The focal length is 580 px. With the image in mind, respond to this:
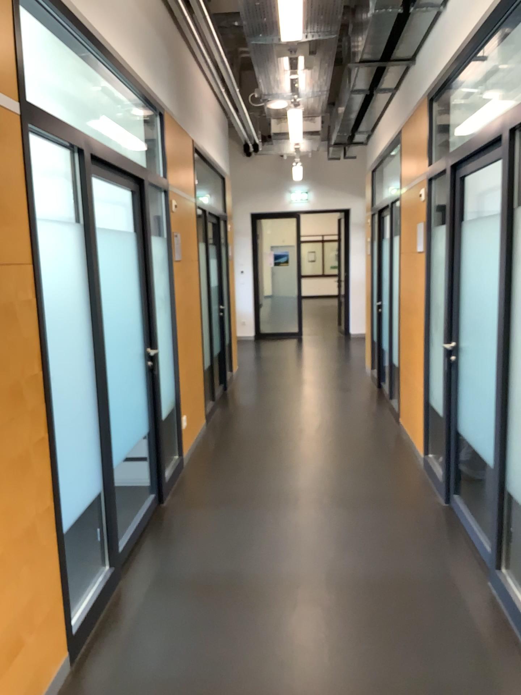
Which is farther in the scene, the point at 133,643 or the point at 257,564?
the point at 257,564

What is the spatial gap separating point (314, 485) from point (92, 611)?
183 centimetres

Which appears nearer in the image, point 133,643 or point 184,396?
point 133,643

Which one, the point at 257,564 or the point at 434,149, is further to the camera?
the point at 434,149

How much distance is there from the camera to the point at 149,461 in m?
3.73

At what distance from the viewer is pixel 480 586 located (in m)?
2.74

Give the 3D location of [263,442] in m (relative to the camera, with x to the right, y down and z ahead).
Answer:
(0.03, 0.87, 4.95)

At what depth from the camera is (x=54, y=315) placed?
2324 millimetres

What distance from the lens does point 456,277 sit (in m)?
3.65

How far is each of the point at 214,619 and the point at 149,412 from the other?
1488 mm

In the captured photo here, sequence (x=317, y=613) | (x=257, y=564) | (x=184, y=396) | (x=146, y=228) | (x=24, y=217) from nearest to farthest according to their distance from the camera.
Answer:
(x=24, y=217) → (x=317, y=613) → (x=257, y=564) → (x=146, y=228) → (x=184, y=396)

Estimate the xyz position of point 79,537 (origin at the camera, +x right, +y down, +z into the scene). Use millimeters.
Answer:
(-751, 821, 2414)

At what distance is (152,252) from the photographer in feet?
11.7

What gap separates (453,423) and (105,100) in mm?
3452

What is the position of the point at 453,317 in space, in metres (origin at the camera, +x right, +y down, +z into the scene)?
(1.24, -0.14, 3.73)

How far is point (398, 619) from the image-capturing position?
2.50 m

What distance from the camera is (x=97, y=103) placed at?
4395mm

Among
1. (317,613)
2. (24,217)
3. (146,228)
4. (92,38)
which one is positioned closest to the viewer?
(24,217)

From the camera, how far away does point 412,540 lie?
10.4ft

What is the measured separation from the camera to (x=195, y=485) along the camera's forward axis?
13.3ft

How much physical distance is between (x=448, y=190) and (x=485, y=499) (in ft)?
6.23

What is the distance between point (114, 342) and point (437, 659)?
262cm

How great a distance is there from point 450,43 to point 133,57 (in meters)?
1.81
